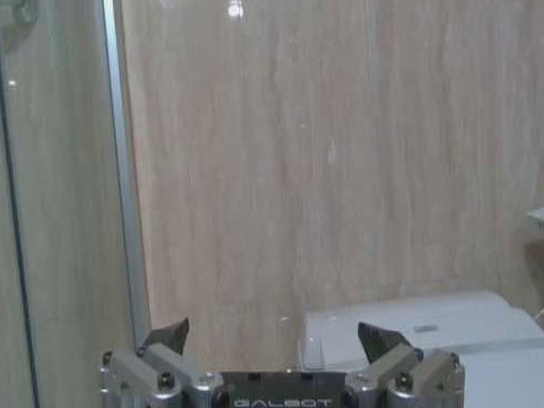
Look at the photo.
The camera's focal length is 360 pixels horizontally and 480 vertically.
> Can you tell how far the spot at pixel [9, 371] is from the camera? Answer in millimetres. Roughly is fine. Answer in a sentence.
The camera sees the spot at pixel [9, 371] at a depth of 463 millimetres.
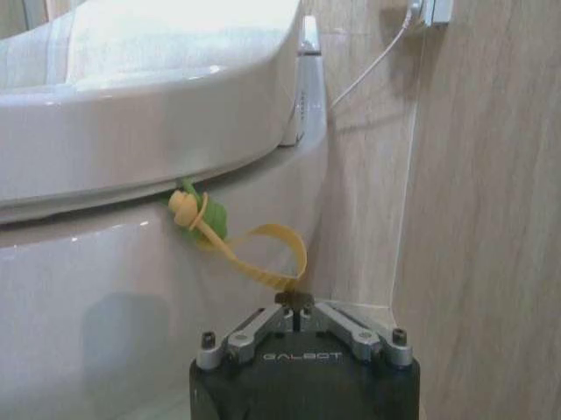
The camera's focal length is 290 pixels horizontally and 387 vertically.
> Can you tell how far the spot at pixel [270, 105] is from the camera? Answer in millimetres. Roughly is fine. Answer in a sentence.
The camera sees the spot at pixel [270, 105] at a depth of 297 millimetres.
